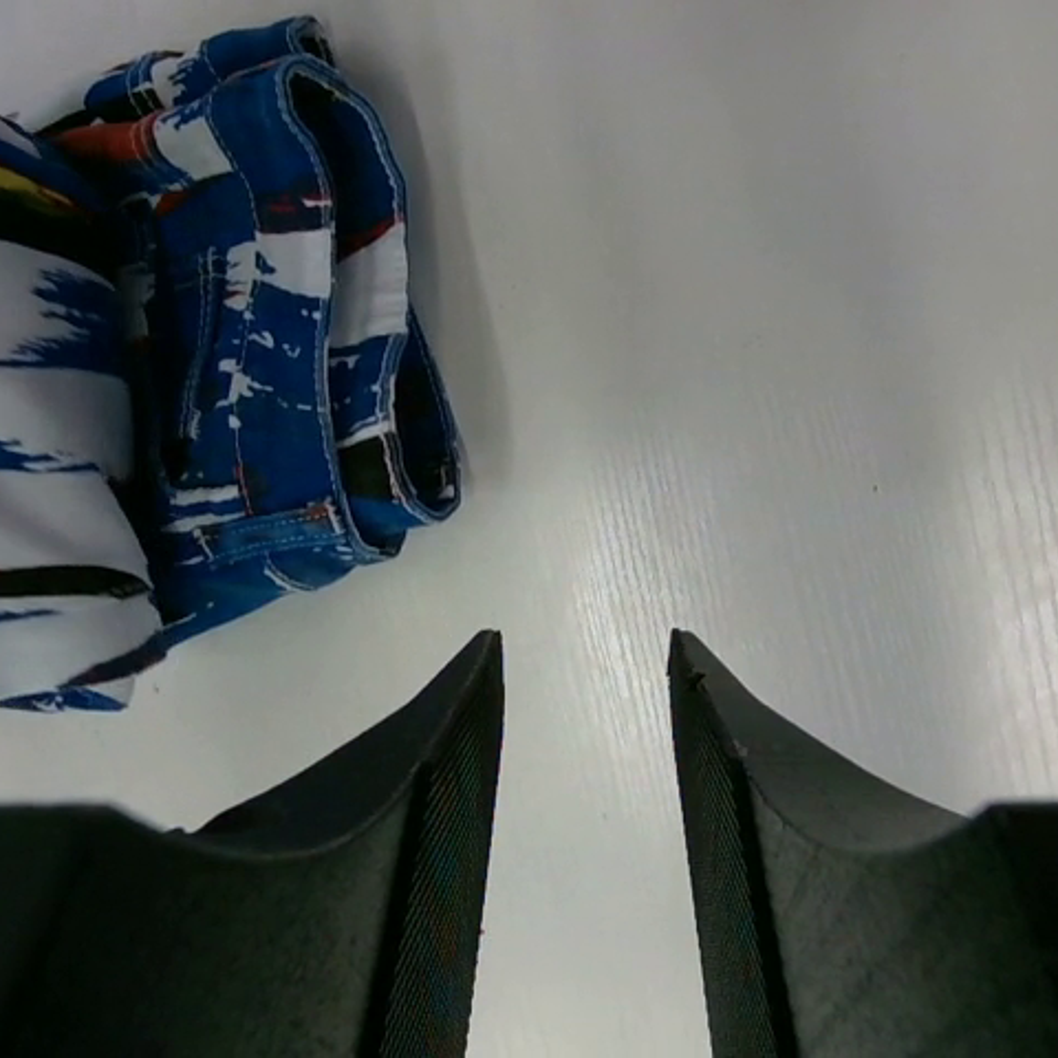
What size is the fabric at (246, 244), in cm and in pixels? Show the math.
Physical span ≈ 17.5 cm
Opposite edges: (203, 44), (321, 584)
Span in the image = sqrt((321 - 203)^2 + (584 - 44)^2) = 553 px
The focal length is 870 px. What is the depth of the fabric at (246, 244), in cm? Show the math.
Distance = focal length * physical span / span in the image = 870 * 17.5 / 553 = 27.5 cm
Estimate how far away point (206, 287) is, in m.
0.285
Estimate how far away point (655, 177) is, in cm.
26.0
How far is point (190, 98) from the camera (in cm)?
27.6
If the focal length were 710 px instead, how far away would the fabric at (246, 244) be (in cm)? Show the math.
Distance = focal length * physical span / span in the image = 710 * 17.5 / 553 = 22.5 cm
